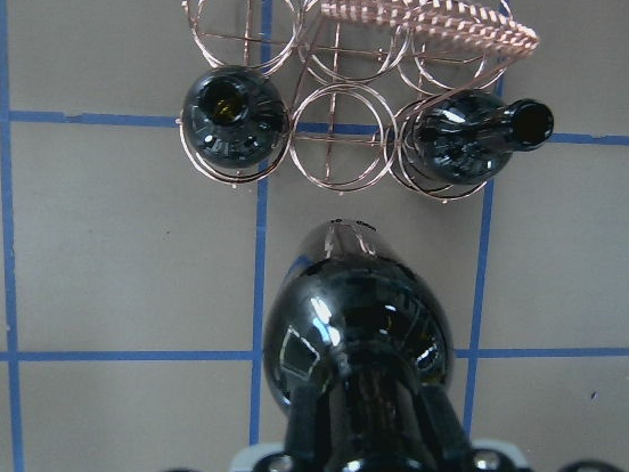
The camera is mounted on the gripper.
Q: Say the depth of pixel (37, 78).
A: 49.9 centimeters.
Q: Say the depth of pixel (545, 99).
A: 53.9 centimeters.
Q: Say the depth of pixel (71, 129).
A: 51.0 centimeters.
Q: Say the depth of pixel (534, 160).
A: 55.0 centimeters.
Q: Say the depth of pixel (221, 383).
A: 56.7 centimeters.
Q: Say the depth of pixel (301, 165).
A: 51.5 centimeters.
